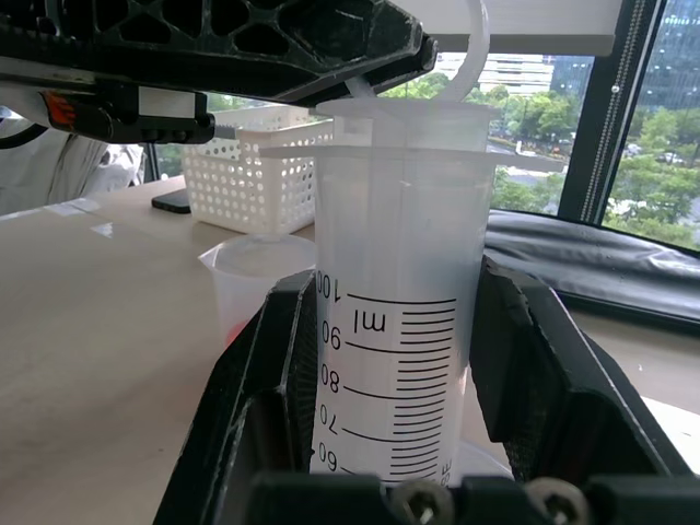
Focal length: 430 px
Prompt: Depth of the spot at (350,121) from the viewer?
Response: 3.2 in.

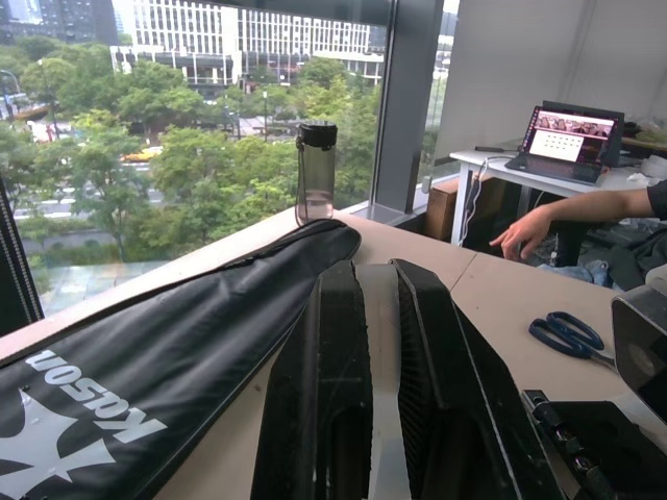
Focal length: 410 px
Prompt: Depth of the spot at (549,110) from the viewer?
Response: 55.5 in.

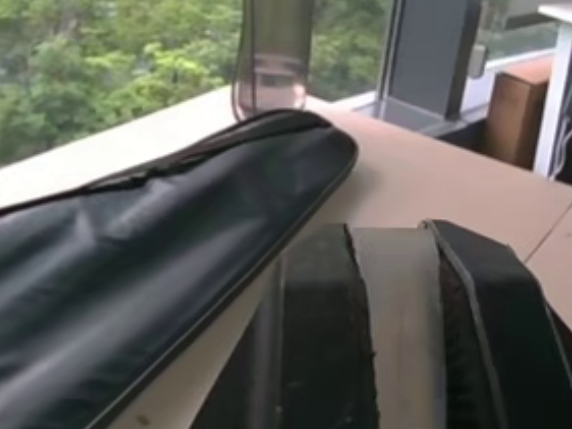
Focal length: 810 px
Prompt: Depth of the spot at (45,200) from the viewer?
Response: 17.5 in.

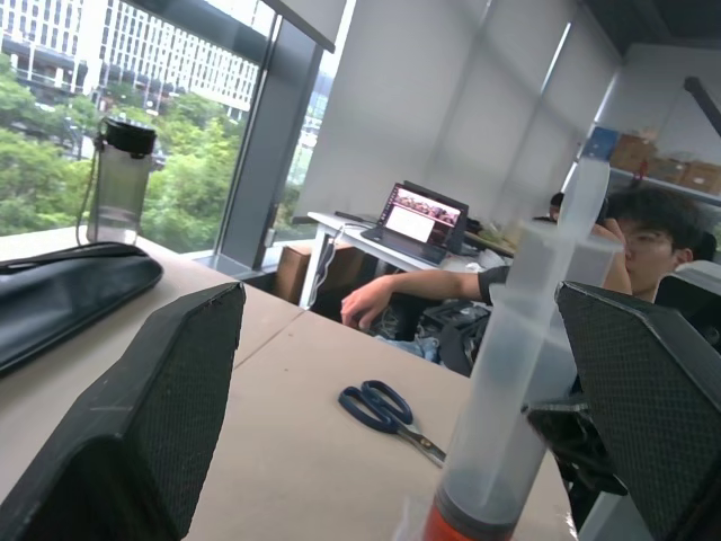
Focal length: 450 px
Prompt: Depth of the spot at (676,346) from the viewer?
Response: 2.6 in.

